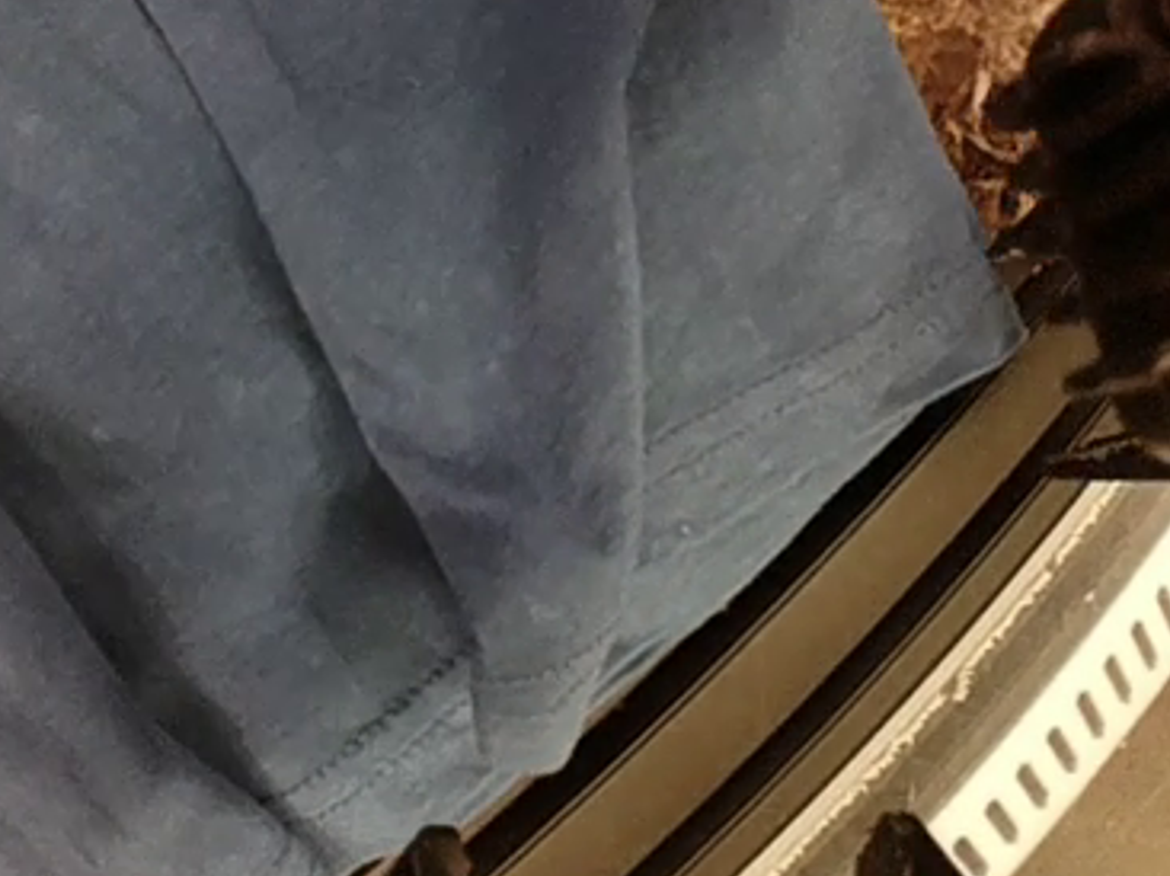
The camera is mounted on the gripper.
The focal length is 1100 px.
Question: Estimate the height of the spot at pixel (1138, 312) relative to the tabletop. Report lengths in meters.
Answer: Roughly 0.108 m

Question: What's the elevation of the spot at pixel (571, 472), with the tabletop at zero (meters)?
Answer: Roughly 0.017 m

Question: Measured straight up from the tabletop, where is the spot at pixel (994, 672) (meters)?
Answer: Roughly 0.000 m

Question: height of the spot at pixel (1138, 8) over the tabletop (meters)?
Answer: Roughly 0.109 m

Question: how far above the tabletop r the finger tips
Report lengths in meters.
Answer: Roughly 0.074 m

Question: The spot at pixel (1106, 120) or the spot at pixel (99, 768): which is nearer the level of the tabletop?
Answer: The spot at pixel (99, 768)

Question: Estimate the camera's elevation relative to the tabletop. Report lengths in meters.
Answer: Roughly 0.152 m

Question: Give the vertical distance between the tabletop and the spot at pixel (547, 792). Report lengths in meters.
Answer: Roughly 0.000 m

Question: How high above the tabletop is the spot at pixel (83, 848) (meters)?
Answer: Roughly 0.017 m

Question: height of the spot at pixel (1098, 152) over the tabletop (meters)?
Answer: Roughly 0.105 m

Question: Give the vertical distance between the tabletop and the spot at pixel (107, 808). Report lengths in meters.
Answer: Roughly 0.016 m

